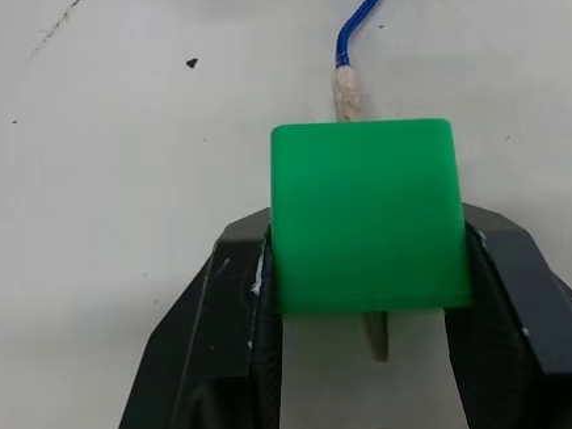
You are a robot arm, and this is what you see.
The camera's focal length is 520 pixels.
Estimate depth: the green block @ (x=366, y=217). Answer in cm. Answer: 7.5 cm.
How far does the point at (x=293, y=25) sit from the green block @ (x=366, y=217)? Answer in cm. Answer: 5.6 cm.
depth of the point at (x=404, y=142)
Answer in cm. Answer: 7.6 cm.
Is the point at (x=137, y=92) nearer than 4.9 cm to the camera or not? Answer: No.
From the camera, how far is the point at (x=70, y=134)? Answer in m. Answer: 0.108 m.
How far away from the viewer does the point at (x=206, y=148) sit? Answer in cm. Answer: 10.6 cm.
